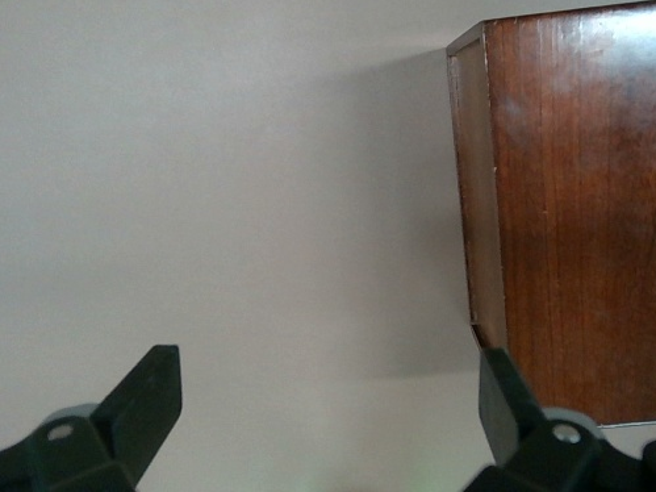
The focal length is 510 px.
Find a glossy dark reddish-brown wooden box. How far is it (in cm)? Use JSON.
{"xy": [615, 129], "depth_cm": 39.0}
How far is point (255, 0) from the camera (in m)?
0.588
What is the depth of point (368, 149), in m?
0.611
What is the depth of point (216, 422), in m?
0.677
